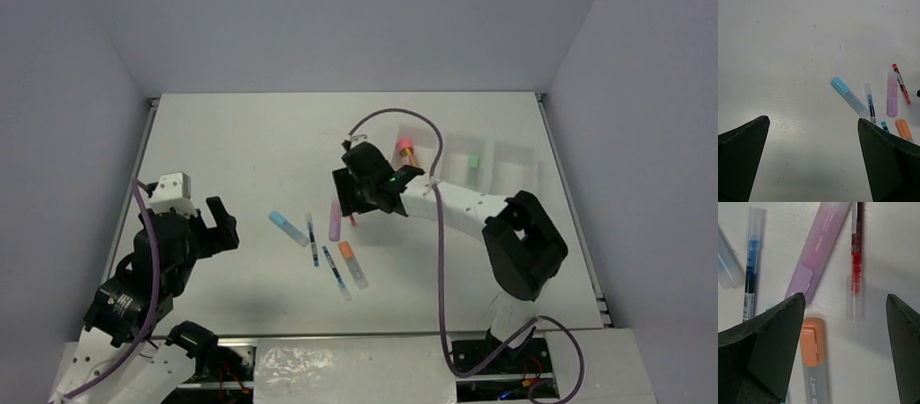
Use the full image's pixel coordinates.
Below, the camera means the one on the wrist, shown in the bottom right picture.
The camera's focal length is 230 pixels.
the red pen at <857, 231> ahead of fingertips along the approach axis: 0.074 m
